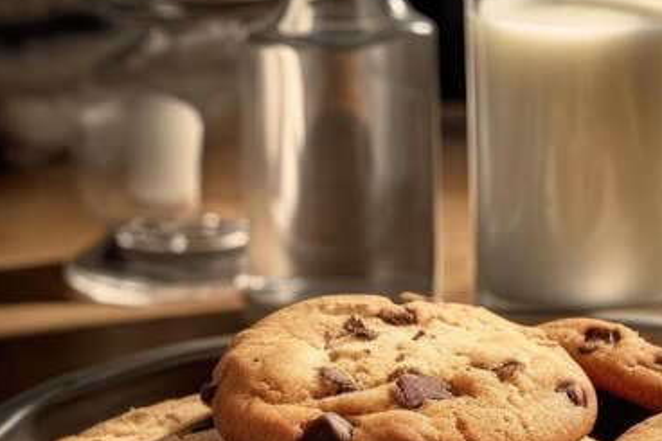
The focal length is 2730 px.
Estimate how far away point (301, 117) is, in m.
0.84
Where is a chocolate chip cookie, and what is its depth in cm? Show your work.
Location: (398, 393)
Edge pixels: (211, 386), (596, 404)
Size in the image = sqrt((596 - 211)**2 + (404 - 386)**2) = 385 px
Physical size ~ 8.4 cm
Depth = focal length * physical size / size in the image = 2730 * 8.4 / 385 = 59.6 cm
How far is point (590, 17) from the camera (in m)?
0.79
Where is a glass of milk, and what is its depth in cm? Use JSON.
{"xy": [592, 89], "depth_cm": 79.4}
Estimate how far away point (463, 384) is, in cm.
60.4
